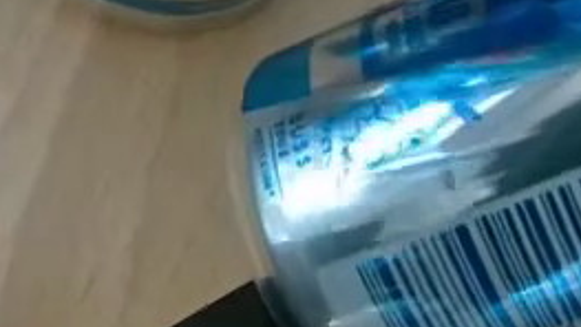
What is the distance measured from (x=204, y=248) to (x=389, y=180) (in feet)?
0.198

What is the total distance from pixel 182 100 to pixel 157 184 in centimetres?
1.5

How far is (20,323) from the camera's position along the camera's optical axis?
12.1cm

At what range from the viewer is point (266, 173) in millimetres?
81

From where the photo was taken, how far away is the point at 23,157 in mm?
126

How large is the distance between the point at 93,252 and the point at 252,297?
0.146ft

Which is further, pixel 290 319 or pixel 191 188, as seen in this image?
pixel 191 188

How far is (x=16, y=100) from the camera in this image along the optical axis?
0.127 metres

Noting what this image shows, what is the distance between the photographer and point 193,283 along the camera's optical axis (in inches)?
5.05

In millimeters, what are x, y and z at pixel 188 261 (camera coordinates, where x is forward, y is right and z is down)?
(128, -16, 17)

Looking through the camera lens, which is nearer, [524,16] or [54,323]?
[524,16]

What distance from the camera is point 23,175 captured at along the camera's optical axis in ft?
0.411

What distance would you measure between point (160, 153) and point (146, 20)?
0.074 ft

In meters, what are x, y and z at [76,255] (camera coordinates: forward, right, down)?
(0.125, -0.033, 0.015)

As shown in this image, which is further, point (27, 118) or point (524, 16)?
point (27, 118)

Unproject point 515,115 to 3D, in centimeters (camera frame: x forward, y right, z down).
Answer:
(7.1, 2.3, -0.5)

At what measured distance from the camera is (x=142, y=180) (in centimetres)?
12.9

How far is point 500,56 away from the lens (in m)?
0.072

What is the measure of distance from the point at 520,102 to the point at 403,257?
2.1 centimetres

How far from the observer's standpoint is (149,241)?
128 mm
